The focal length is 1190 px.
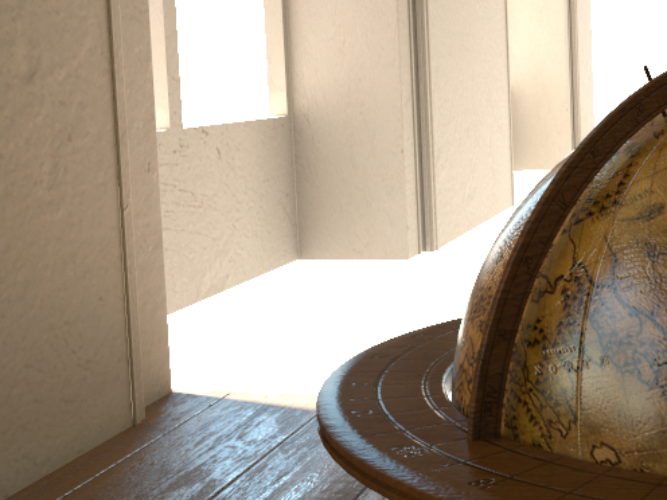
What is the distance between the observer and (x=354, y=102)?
9139 millimetres

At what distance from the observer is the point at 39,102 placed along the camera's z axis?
4.44 metres

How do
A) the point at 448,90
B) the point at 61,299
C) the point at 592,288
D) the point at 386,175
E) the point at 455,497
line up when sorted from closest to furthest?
the point at 455,497 < the point at 592,288 < the point at 61,299 < the point at 386,175 < the point at 448,90

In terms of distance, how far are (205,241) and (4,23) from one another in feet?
12.5

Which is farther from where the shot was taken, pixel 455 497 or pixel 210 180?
pixel 210 180

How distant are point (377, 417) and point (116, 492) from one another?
9.69 feet

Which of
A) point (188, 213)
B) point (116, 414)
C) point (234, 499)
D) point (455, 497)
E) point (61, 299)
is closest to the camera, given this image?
point (455, 497)

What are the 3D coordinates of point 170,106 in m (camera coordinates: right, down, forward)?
(-1.02, -0.90, 7.48)

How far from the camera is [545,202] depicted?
4.64 feet

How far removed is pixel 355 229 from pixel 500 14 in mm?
3759

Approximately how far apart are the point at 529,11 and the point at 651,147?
50.6 feet

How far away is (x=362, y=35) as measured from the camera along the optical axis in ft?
29.7

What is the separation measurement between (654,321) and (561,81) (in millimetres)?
15488

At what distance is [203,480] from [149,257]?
4.48ft

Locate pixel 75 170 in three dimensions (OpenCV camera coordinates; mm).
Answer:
(-999, -313, 4677)

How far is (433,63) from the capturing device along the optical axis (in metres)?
9.53

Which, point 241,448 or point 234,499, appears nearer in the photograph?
point 234,499

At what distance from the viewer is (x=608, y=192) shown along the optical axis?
142 cm

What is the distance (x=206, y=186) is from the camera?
7960 mm

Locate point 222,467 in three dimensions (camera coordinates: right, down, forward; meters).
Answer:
(-0.41, 0.80, 4.50)

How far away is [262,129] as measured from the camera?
8823 millimetres

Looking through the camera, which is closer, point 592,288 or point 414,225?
point 592,288

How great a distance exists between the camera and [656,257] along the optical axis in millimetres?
1320
